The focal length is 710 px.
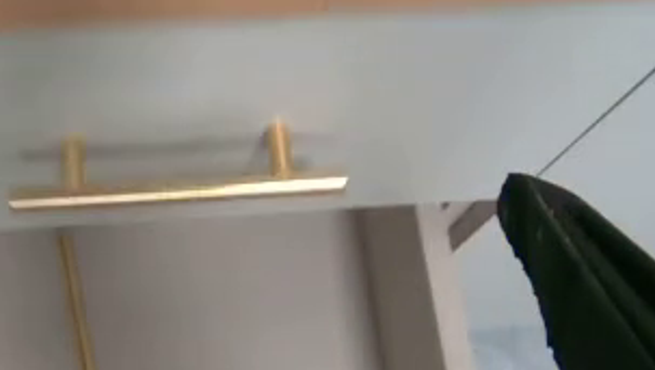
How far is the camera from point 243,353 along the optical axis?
1.876 ft

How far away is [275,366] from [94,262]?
175 mm

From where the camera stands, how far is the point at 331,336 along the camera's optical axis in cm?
59.0

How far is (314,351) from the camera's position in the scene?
1.911 feet

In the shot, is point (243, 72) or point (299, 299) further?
point (299, 299)

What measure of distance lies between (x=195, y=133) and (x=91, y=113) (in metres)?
0.053

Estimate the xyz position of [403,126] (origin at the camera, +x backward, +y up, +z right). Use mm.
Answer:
(-364, 29, 35)

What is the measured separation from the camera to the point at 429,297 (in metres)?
0.492

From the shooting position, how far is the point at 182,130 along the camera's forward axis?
32.5 centimetres

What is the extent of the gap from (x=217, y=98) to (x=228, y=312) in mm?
315

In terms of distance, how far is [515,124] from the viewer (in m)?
0.391

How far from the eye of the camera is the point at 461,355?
47.3 cm

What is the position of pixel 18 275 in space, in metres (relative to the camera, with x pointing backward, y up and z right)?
(-0.549, -0.075, -0.255)

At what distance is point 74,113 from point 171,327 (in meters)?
0.315

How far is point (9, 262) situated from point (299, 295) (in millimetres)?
243

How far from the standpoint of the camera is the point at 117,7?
8.32 inches

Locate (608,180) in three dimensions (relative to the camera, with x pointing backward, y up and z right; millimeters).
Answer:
(-493, 2, 173)

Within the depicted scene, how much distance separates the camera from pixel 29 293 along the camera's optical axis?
1.803ft

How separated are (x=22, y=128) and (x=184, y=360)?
1.036ft

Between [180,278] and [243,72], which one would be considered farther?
[180,278]
